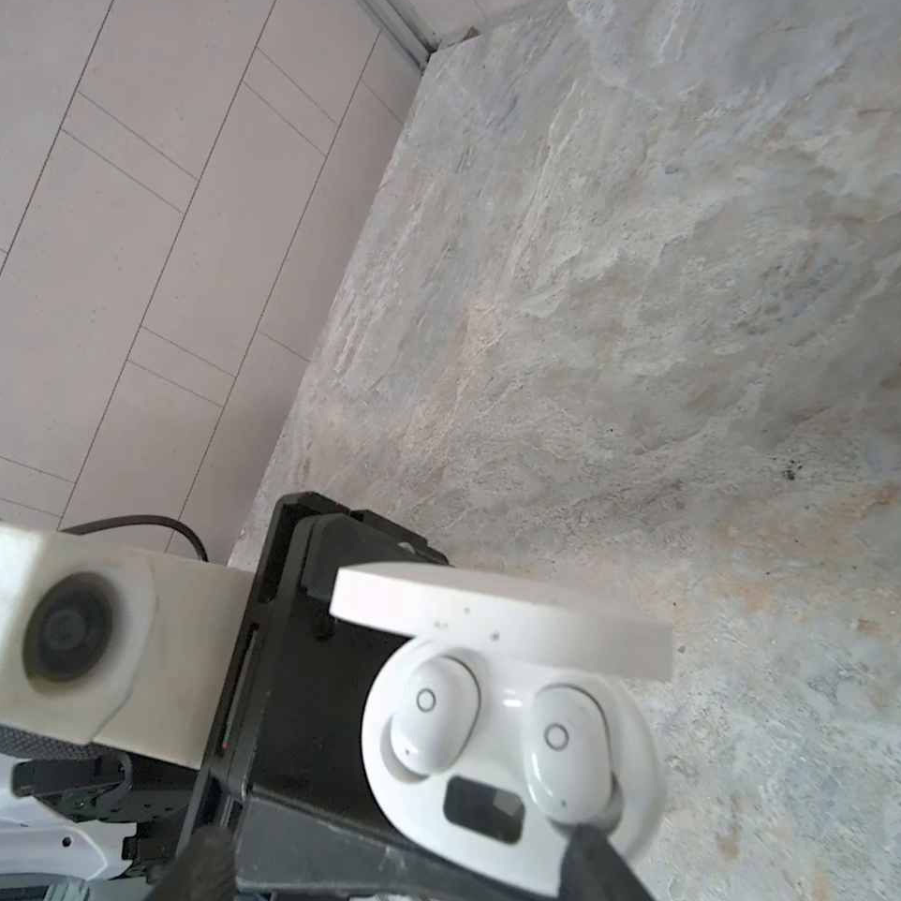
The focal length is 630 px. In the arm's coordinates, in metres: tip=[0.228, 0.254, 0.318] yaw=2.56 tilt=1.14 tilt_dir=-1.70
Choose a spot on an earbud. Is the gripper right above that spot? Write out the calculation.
Earbud: at (439, 700)
Spot straight below the gripper: (485, 865)
Offset right in the image ≈ -0.005 m
Offset up in the image ≈ 0.027 m
Image right, in the arm's axes = (cos(yaw), sin(yaw)) = (cos(2.56), sin(2.56)) = (-0.836, 0.549)
Image up, in the arm's axes = (-sin(yaw), cos(yaw)) = (-0.549, -0.836)
Move = offset right × image right + offset up × image up = -0.005 × (-0.836, 0.549) + 0.027 × (-0.549, -0.836) = (-0.011, -0.025) m
Target = tip + move = (0.228, 0.254) + (-0.011, -0.025) = (0.217, 0.229) m
Distance to move = √((-0.011)² + (-0.025)²) = 0.027 m
Lined up (within 0.02 m)? 0.027 ≥ 0.02, so no
